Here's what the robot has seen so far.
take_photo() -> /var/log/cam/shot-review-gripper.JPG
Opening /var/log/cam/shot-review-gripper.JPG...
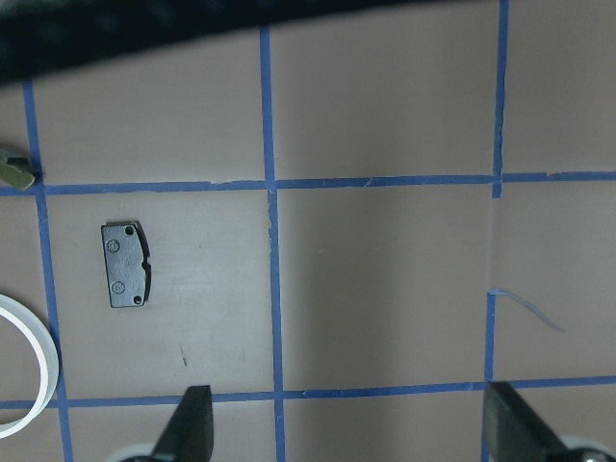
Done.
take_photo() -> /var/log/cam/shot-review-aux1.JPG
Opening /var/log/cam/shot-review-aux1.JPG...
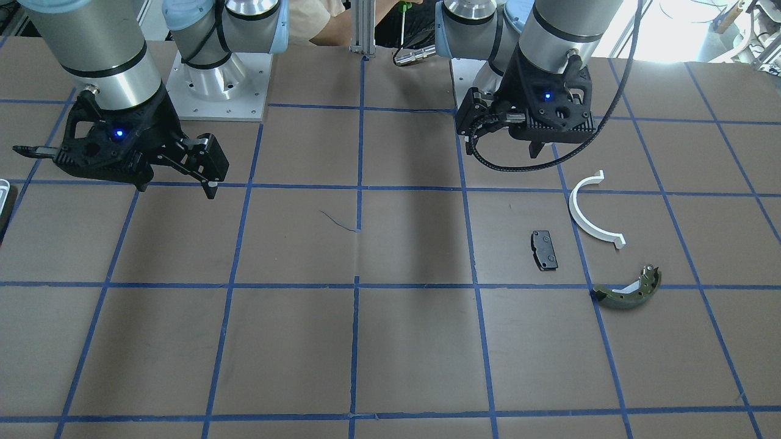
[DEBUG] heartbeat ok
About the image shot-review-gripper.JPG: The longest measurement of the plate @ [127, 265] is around 4 in.
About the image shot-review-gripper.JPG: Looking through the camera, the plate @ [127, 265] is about 18 in away.
